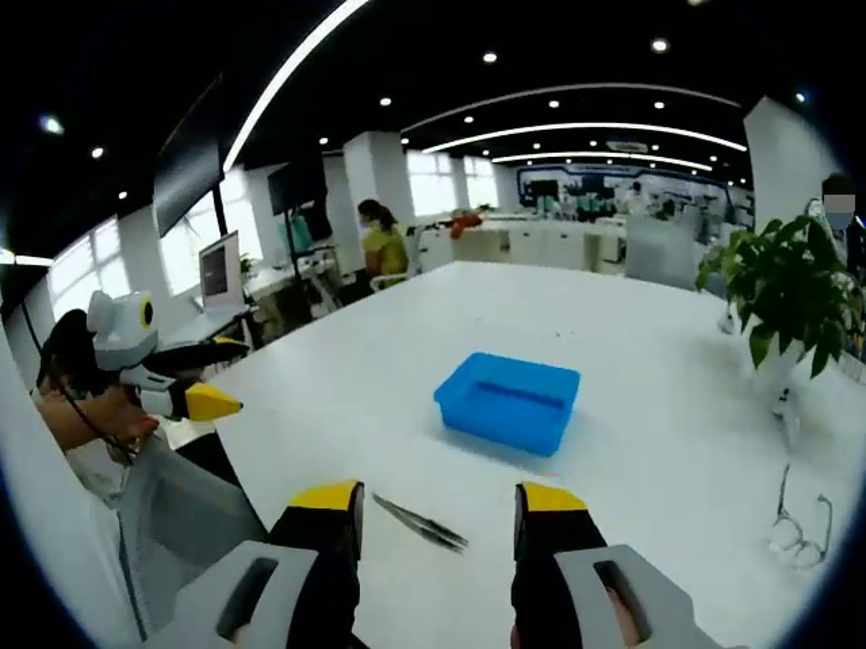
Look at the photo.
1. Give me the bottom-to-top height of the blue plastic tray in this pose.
5.2 cm
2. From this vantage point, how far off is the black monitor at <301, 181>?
146.6 cm
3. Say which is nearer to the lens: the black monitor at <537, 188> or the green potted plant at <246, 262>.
the green potted plant
